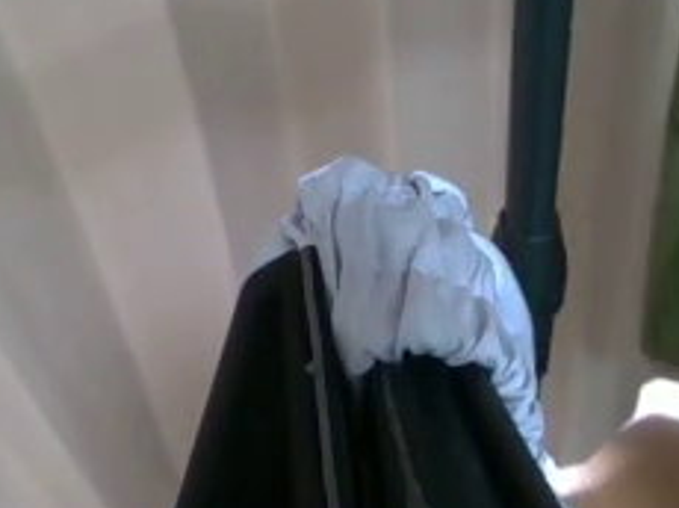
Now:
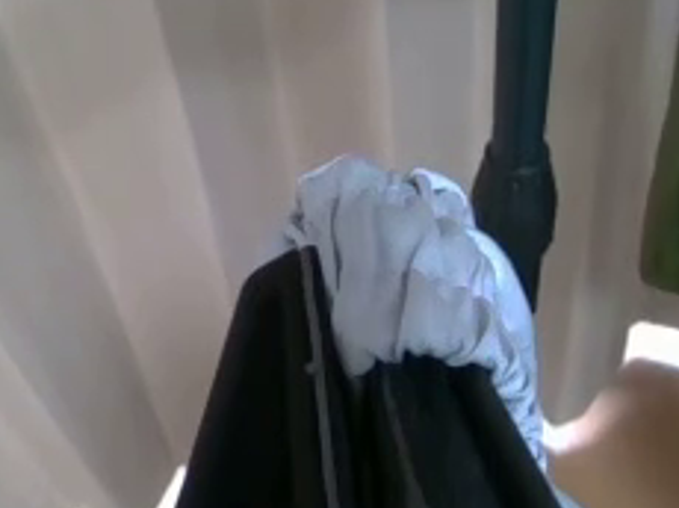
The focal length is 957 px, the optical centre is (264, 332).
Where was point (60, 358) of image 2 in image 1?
[75, 400]
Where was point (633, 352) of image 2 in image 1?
[644, 410]
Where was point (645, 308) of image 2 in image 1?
[657, 357]
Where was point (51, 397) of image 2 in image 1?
[66, 437]
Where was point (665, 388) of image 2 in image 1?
[675, 445]
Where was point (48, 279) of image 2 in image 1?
[65, 321]
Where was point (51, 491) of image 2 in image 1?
out of view
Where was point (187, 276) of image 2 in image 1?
[202, 320]
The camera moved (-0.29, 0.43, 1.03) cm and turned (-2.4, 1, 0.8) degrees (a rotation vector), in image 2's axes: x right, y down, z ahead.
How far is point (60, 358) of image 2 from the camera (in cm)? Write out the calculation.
Same point in image 1: (75, 400)
Lens distortion: small
Without the rotation = (75, 400) rotated by (2.4, -1, -0.8) degrees = (59, 363)
Parallax in y = 363 - 358 = 5 px, too small to triangulate
Depth ≈ 85.5 cm
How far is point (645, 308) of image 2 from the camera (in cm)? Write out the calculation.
Same point in image 1: (657, 357)
Lens distortion: small
Without the rotation = (657, 357) rotated by (2.4, -1, -0.8) degrees = (638, 312)
Parallax in x = 638 - 645 = -7 px, too small to triangulate
Depth ≈ 98.4 cm
